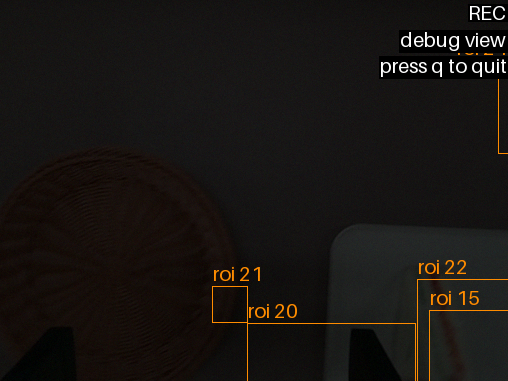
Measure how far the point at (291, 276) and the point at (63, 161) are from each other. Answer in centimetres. 30.2cm
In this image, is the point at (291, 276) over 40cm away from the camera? yes
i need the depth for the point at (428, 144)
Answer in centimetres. 57.7cm
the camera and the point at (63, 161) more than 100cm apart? no
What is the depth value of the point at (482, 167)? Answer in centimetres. 57.7cm
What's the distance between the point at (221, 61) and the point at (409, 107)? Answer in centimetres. 24.0cm
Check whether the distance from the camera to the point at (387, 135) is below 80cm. yes
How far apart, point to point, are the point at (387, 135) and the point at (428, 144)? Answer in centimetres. 5.2cm
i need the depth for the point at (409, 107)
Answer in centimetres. 57.7cm
